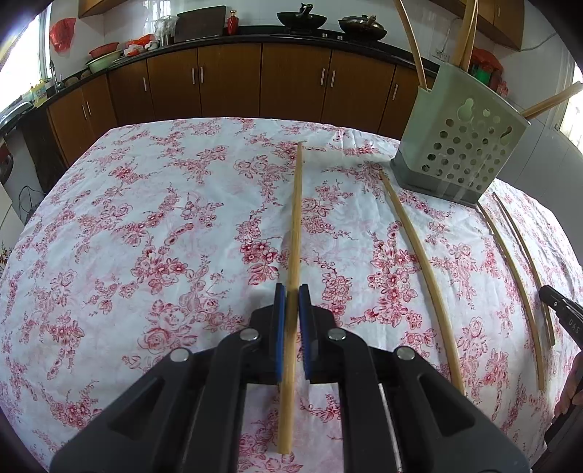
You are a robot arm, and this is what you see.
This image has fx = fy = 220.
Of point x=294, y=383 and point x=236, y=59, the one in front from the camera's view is point x=294, y=383.
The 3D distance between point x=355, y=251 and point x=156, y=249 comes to 15 cm.
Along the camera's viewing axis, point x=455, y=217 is 20 cm out.
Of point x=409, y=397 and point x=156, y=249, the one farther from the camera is point x=156, y=249.
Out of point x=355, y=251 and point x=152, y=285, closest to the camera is point x=152, y=285.
